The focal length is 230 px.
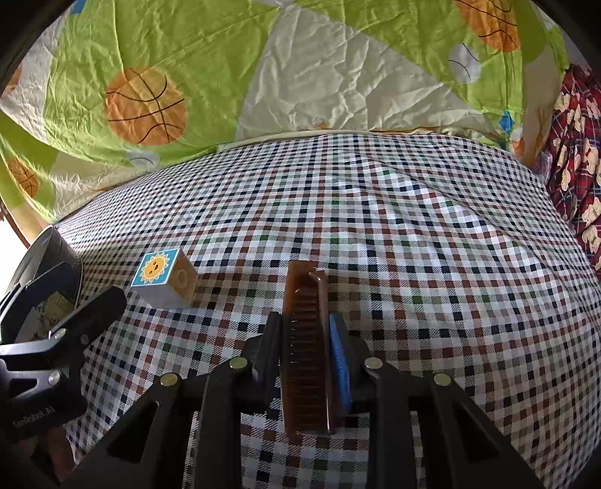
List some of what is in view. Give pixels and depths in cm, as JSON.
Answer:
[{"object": "block", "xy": [165, 276], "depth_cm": 13.1}, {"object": "comb", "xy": [305, 338], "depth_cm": 11.0}, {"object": "desk", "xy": [413, 233], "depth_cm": 16.7}]

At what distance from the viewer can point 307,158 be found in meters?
0.266

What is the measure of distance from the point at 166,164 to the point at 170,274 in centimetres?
31.5

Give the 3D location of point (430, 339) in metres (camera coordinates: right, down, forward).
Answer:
(0.073, 0.046, 0.113)

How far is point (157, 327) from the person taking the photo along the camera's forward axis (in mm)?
142

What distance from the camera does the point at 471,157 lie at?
0.727ft

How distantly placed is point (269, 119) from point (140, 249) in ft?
0.800

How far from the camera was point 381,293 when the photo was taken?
13.8 cm

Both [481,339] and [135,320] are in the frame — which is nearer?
[481,339]

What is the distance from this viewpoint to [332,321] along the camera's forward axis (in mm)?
111

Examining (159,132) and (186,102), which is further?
(159,132)

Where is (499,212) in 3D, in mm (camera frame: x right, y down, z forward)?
(200, -48, 169)

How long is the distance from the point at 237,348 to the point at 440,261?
0.488ft

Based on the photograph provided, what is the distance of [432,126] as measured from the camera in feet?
0.875

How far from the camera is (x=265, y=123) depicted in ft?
0.962

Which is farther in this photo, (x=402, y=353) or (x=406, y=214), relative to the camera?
(x=406, y=214)

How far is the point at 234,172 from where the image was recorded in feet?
0.888

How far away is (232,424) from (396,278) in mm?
128
